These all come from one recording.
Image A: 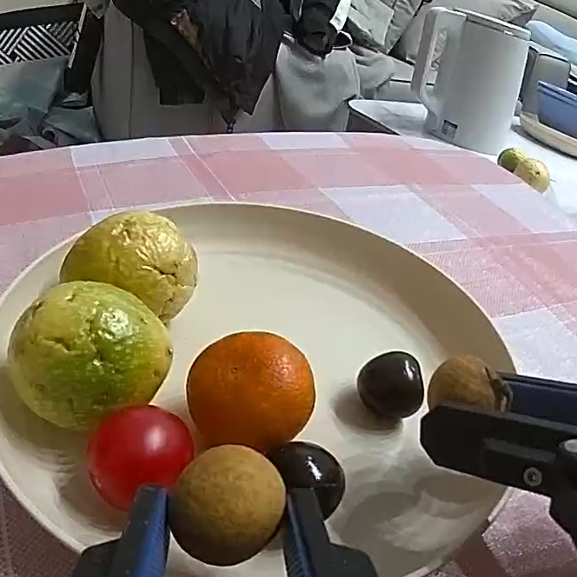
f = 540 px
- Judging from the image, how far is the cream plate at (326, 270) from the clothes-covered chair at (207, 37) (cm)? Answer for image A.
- 82.8 cm
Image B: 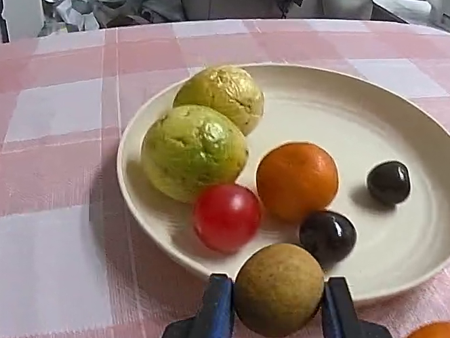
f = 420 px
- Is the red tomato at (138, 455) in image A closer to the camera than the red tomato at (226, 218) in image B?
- yes
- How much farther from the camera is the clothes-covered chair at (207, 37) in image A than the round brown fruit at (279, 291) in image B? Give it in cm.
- 74.7 cm
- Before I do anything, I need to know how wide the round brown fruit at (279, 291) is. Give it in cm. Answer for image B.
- 2.8 cm
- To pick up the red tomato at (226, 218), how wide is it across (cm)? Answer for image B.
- 3.0 cm
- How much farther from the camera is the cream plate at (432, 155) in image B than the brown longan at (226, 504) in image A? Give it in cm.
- 14.4 cm
